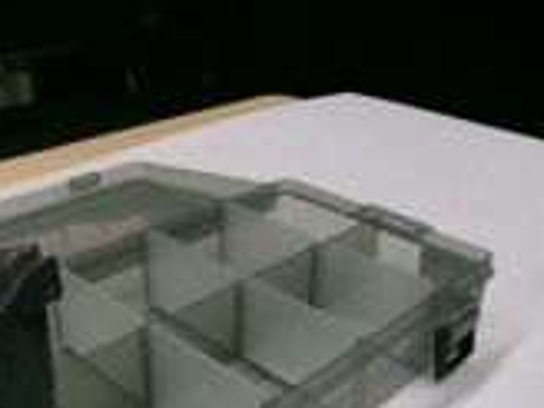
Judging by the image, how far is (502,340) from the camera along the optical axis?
328mm

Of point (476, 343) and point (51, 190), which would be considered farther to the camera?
point (51, 190)

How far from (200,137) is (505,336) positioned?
33.2 centimetres

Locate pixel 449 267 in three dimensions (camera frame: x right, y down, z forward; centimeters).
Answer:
(8.3, 2.9, 32.9)

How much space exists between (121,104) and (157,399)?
3.978ft

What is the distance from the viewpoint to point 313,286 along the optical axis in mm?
334

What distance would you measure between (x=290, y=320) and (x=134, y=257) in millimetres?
89

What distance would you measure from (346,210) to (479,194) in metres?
0.165

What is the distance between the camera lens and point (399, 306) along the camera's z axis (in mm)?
301

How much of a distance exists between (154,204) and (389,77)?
2.972 ft

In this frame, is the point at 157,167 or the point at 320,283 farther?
the point at 157,167

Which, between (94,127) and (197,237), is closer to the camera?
(197,237)

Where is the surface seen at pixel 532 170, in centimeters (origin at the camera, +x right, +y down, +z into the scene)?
(20.0, -2.5, 54.5)

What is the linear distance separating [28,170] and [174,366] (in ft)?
1.149

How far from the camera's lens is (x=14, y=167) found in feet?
1.864

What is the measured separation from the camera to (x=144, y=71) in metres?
1.533

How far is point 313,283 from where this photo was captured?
33.3cm

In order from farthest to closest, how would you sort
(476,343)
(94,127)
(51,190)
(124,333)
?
(94,127) > (51,190) > (476,343) > (124,333)

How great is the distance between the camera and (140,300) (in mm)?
345

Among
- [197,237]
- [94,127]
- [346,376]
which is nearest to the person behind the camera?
[346,376]

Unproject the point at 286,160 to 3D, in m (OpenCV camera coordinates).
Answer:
(0.012, -0.031, 0.548)

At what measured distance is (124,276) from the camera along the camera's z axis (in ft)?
1.095

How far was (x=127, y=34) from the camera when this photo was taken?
129.1 centimetres
